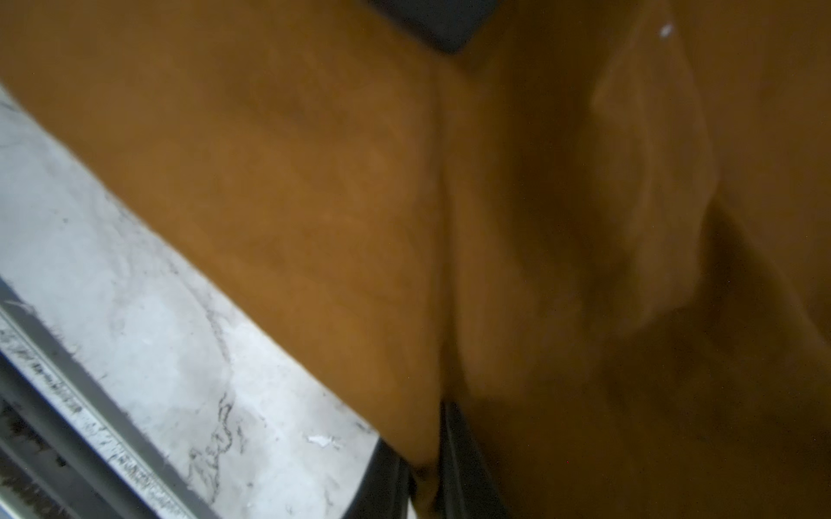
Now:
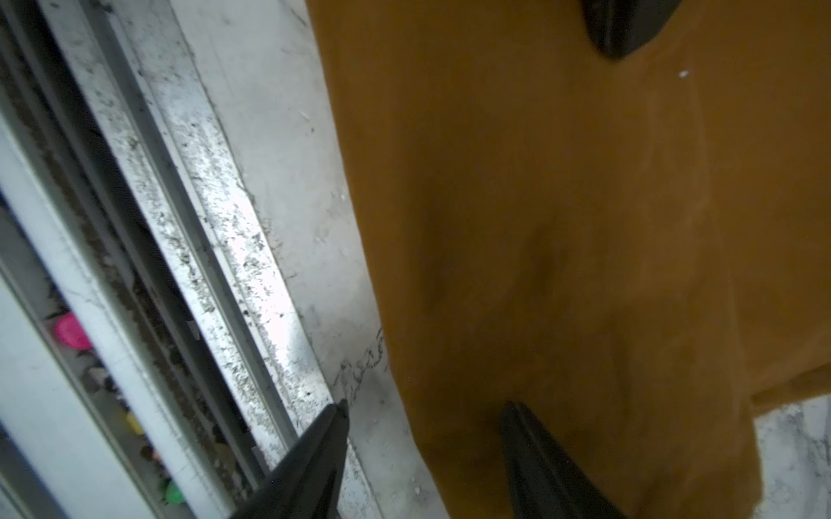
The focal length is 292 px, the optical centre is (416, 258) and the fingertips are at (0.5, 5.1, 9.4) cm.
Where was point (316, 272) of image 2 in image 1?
[127, 367]
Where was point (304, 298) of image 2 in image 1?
[123, 395]
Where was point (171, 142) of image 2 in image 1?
out of view
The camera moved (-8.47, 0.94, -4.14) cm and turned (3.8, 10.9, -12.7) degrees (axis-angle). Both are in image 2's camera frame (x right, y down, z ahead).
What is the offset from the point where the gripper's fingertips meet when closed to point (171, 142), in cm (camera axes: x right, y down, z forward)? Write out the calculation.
Same point in image 1: out of view, so can't triangulate
Estimated depth ≈ 9.8 cm
Right of the camera ≈ -8.3 cm
Down from the camera ≈ -3.6 cm
Offset = (right, down, depth) - fingertips = (-8.3, -3.6, 9.8) - (0.5, 5.1, 9.4) = (-8.8, -8.7, 0.4) cm
Between the fingers? no
